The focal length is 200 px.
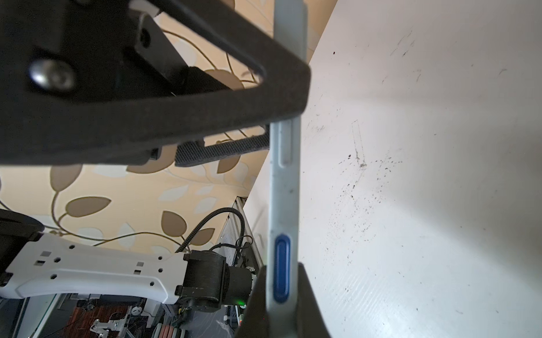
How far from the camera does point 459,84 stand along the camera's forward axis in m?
0.199

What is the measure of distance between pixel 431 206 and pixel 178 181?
59.2 cm

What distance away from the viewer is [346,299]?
23.4 centimetres

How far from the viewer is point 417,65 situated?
24.9 centimetres

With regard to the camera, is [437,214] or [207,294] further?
[207,294]

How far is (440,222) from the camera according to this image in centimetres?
17.8

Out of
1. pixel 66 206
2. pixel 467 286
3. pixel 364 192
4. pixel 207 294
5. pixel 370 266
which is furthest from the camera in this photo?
pixel 66 206

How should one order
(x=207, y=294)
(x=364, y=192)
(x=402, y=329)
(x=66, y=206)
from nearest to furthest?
(x=402, y=329) < (x=364, y=192) < (x=207, y=294) < (x=66, y=206)

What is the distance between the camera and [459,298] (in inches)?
6.05

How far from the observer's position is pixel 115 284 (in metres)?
0.297

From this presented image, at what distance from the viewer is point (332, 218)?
0.289m

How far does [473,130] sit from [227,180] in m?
0.573

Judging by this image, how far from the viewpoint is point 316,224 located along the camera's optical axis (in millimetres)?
315

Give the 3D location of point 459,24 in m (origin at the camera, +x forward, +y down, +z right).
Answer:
(0.218, -0.160, 0.223)

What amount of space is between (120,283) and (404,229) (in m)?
0.388

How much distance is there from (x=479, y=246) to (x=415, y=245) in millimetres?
47

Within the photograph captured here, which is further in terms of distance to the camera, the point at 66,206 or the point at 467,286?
the point at 66,206

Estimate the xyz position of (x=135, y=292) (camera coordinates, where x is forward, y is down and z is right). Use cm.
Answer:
(31.2, 17.7, -20.8)

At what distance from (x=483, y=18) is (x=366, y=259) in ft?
0.914

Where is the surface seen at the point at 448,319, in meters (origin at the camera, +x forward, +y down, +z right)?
(0.155, 0.115, 0.145)

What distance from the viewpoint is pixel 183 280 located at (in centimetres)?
33.2

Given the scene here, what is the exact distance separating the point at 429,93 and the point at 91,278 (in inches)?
19.53

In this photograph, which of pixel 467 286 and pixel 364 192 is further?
pixel 364 192
